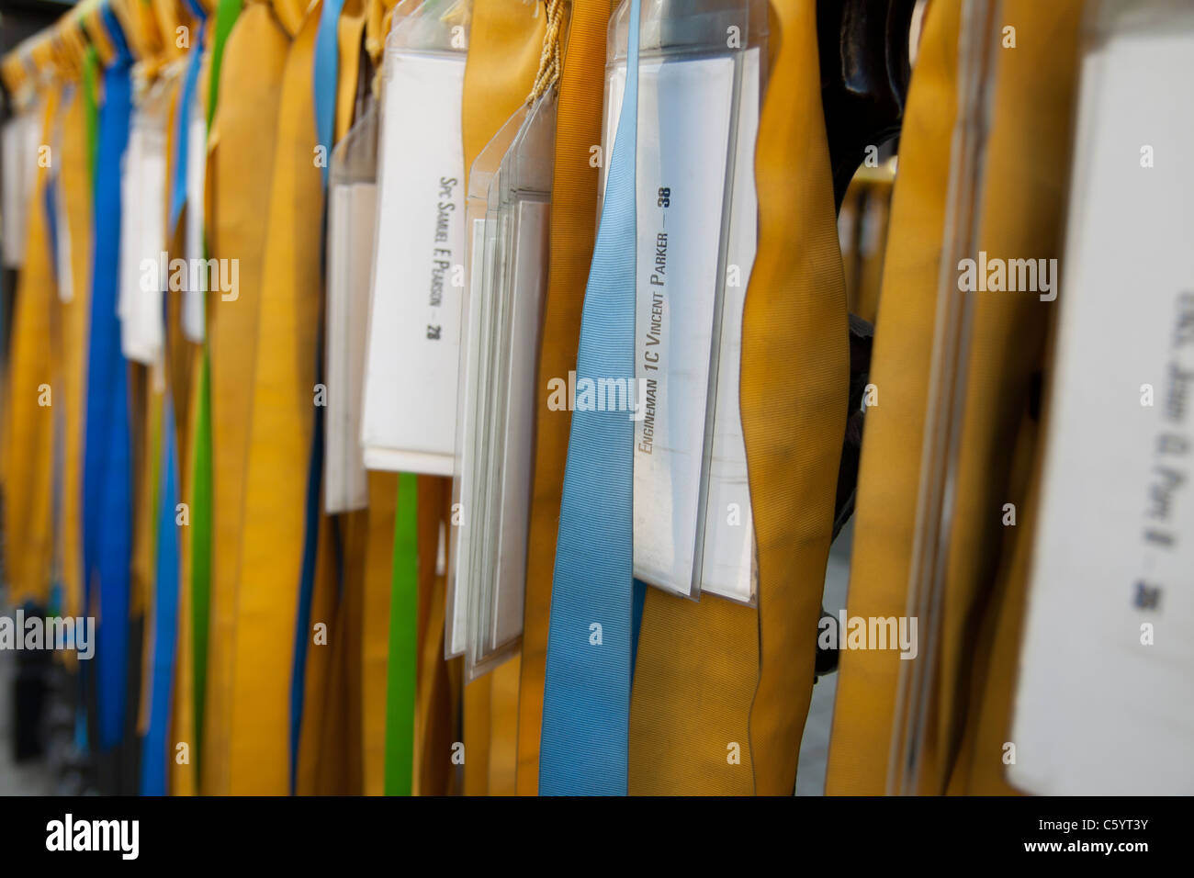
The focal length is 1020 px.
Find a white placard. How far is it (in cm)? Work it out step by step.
Location: (416, 271)
Edge pixels: (409, 468), (426, 56)
Span in pixels = √((426 - 409)² + (468 - 56)²) = 412 px
Actual span ≈ 11.8 cm
Depth = focal length · actual span / span in pixels = 1020 · 11.8 / 412 = 29.2 cm
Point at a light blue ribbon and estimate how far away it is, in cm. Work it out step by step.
Location: (163, 614)
Edge pixels: (155, 793), (170, 399)
Span in pixels = √((170 - 155)² + (793 - 399)²) = 394 px
Actual span ≈ 16.9 cm
Depth = focal length · actual span / span in pixels = 1020 · 16.9 / 394 = 43.8 cm
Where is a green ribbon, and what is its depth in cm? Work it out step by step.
Location: (404, 640)
Edge pixels: (399, 793), (409, 473)
Span in pixels = √((409 - 399)² + (793 - 473)²) = 320 px
Actual span ≈ 10.1 cm
Depth = focal length · actual span / span in pixels = 1020 · 10.1 / 320 = 32.2 cm
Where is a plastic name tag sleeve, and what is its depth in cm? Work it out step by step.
Location: (349, 310)
Edge pixels: (342, 512), (370, 106)
Span in pixels = √((370 - 342)² + (512 - 106)²) = 407 px
Actual span ≈ 13.2 cm
Depth = focal length · actual span / span in pixels = 1020 · 13.2 / 407 = 33.1 cm
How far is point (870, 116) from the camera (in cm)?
24.4
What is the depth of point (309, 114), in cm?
34.1
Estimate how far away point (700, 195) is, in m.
0.230
